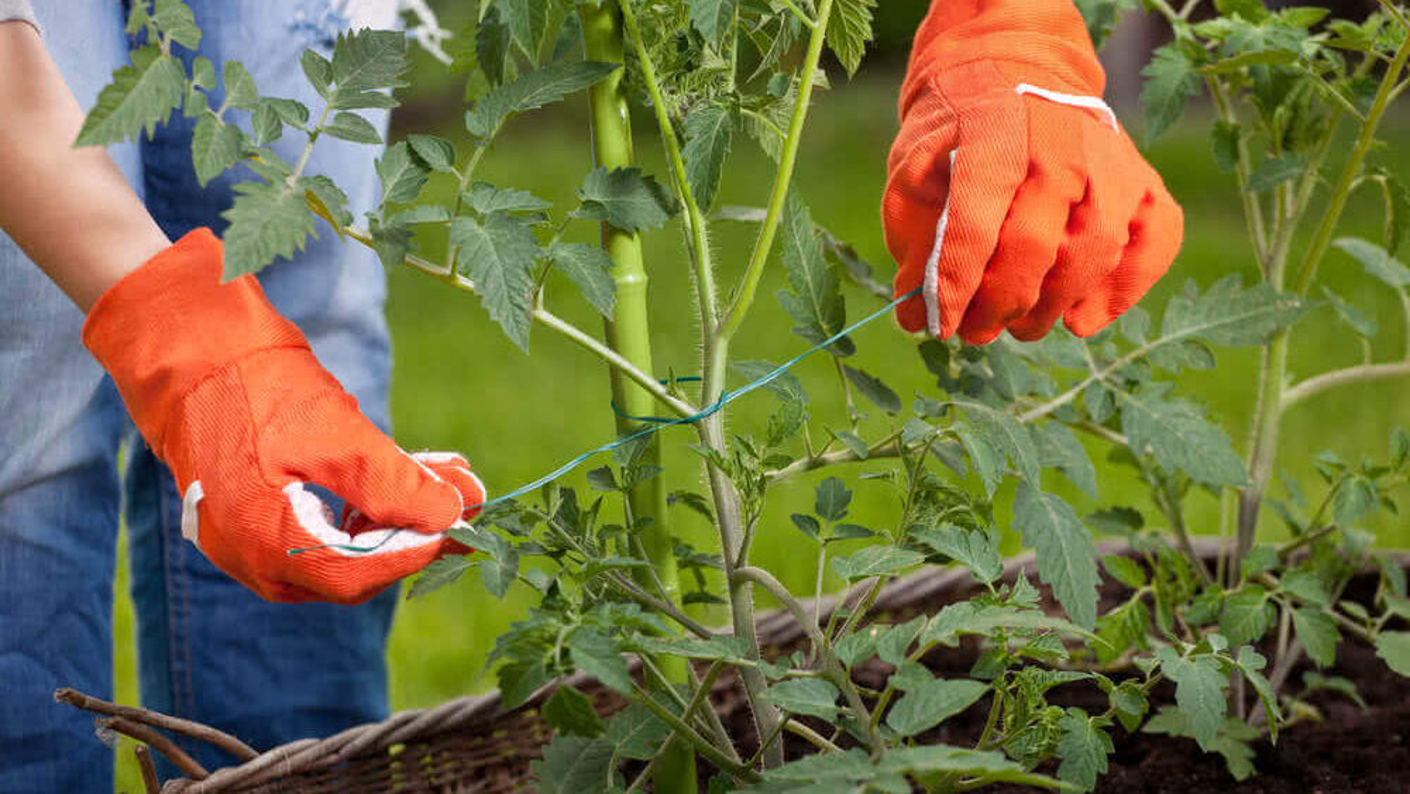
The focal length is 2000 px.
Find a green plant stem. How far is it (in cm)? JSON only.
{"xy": [554, 327], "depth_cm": 98.8}
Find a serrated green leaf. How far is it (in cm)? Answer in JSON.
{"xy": [989, 622], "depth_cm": 90.0}
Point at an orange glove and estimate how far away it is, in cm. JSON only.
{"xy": [267, 435], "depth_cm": 98.4}
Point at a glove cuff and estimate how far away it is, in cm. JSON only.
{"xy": [179, 327], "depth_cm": 101.5}
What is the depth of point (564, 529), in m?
1.03
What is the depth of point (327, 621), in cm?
140.5
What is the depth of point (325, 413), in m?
1.00
